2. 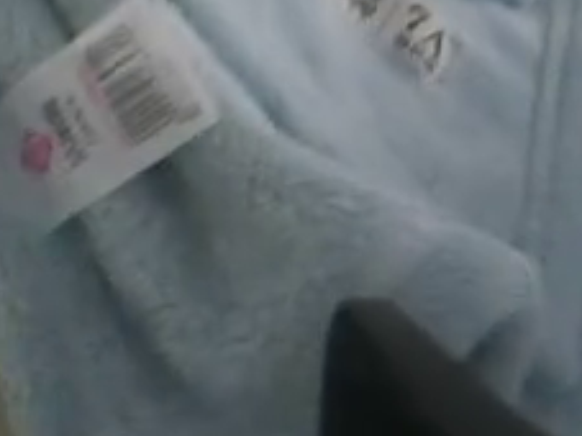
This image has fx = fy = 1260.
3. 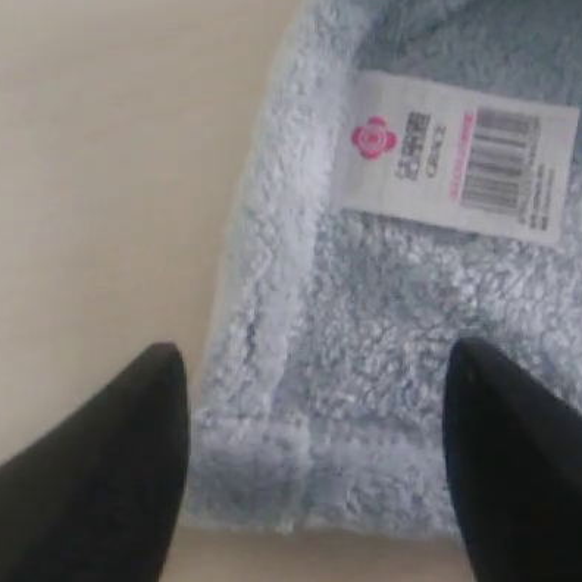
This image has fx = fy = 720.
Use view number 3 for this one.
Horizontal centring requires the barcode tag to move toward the left.
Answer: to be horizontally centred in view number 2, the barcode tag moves right.
